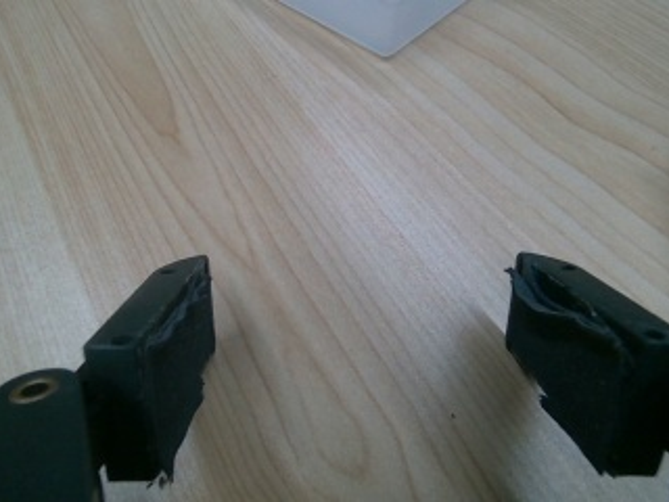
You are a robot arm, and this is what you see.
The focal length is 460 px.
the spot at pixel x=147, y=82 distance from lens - 148 millimeters
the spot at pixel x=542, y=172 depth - 131 millimeters
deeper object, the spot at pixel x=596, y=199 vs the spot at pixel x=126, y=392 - the spot at pixel x=596, y=199
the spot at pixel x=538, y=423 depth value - 96 millimeters
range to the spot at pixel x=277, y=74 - 151 millimeters
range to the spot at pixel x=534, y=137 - 138 millimeters
